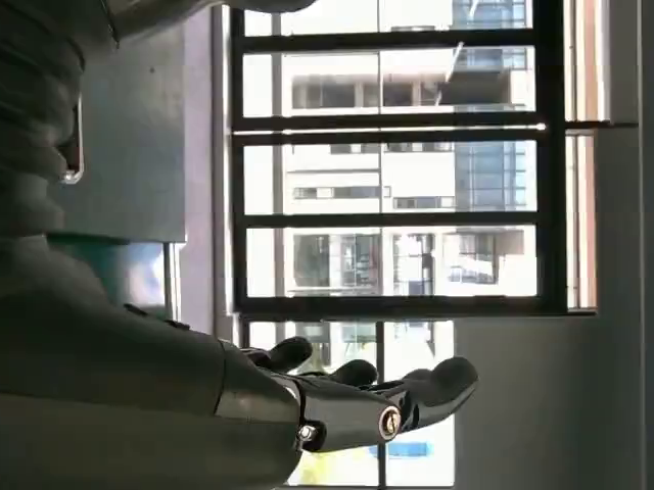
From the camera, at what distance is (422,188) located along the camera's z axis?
3461 millimetres

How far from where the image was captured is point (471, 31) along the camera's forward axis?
3315mm

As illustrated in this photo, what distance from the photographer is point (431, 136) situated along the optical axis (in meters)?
3.439

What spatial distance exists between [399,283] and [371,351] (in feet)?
1.940

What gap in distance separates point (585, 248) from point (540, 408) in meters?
1.282

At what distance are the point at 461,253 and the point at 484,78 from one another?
4.536ft

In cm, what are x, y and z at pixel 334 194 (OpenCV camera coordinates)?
(6.8, -40.5, 356.0)

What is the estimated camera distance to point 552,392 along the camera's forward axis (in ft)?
10.608

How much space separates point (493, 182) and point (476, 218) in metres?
0.317

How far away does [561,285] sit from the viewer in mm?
3274

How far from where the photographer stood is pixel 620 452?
3138 mm

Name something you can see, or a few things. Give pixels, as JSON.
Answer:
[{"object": "tall barred window", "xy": [387, 174]}]

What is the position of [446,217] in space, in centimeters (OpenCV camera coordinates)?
(94.2, -21.3, 343.0)

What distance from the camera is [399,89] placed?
11.320 feet

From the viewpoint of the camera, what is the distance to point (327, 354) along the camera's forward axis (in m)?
3.578
